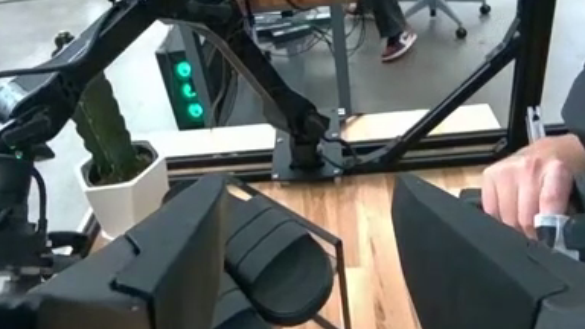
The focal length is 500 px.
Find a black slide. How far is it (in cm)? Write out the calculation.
Position in the image: (276, 259)
Endpoints: (238, 283), (306, 230)
Apparent size = √((306 - 238)² + (283 - 230)²) = 86 px
Physical size ≈ 9.1 cm
Depth = focal length × physical size / apparent size = 500 × 9.1 / 86 = 52.9 cm
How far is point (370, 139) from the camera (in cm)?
94.0
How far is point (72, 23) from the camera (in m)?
4.410
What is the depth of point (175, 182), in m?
0.926
